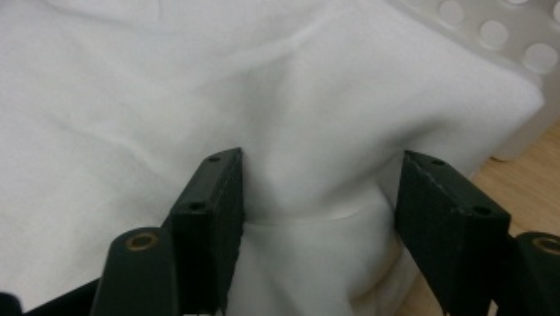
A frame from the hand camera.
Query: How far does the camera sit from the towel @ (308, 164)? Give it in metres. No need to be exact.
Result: 0.11
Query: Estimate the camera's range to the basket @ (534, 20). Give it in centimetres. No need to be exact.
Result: 11
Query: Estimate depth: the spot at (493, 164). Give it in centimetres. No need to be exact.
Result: 15
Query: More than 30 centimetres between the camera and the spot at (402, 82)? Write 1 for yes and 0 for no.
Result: 0
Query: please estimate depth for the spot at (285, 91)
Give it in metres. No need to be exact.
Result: 0.13
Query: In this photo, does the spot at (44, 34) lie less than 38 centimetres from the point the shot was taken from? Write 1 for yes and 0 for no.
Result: 1
